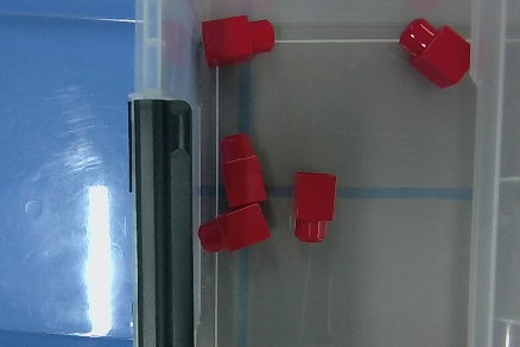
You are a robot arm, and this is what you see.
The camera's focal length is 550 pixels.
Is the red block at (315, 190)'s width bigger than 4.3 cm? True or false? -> false
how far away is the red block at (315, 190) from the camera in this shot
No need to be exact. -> 45 cm
